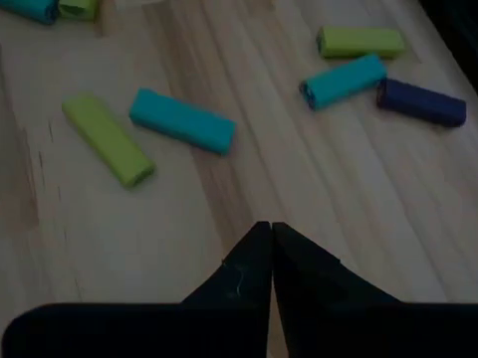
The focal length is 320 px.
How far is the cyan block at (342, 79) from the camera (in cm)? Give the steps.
Real span ~ 2.5 cm
Edges: (337, 67), (349, 94)
Span in the image = sqrt((349 - 337)**2 + (94 - 67)**2) = 30 px
Depth = focal length * real span / span in the image = 320 * 2.5 / 30 = 26.7 cm
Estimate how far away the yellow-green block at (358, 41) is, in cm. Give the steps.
Real span ~ 8.1 cm
Edges: (317, 41), (403, 41)
Span in the image = 403 - 317 = 86 px
Depth = focal length * real span / span in the image = 320 * 8.1 / 86 = 30.1 cm
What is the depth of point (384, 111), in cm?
28.0
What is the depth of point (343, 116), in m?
0.272
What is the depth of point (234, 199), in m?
0.236
